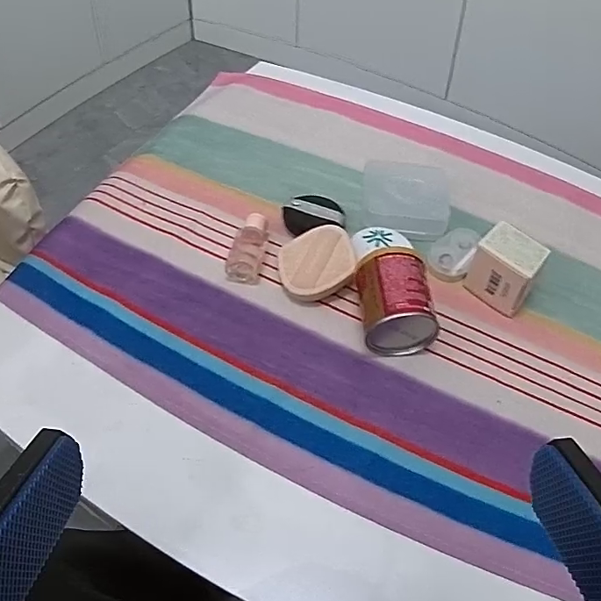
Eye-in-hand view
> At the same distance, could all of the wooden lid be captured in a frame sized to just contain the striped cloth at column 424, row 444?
Yes.
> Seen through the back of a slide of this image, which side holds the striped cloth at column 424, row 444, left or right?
Left.
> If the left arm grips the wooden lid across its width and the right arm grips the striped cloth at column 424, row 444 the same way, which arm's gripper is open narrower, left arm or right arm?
Left arm.
